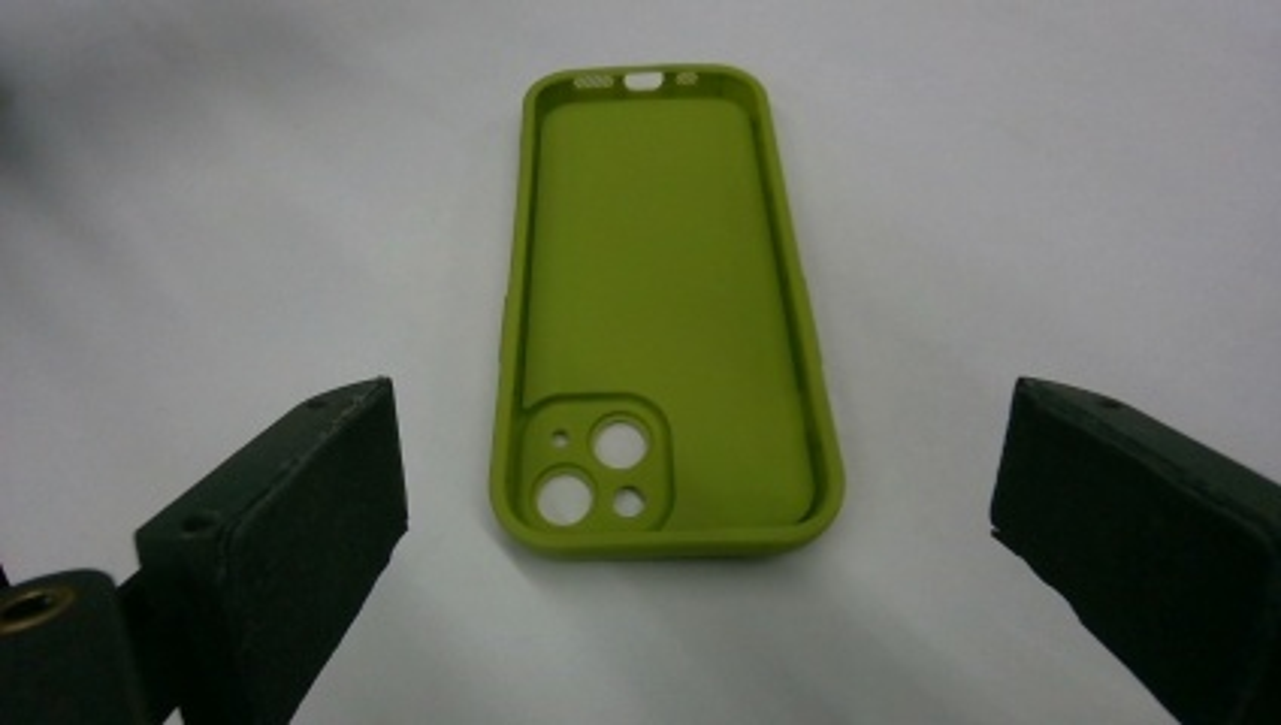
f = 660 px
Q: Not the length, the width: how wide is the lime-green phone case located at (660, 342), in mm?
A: 78 mm.
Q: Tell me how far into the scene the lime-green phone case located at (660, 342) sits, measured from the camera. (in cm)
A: 17.3 cm.
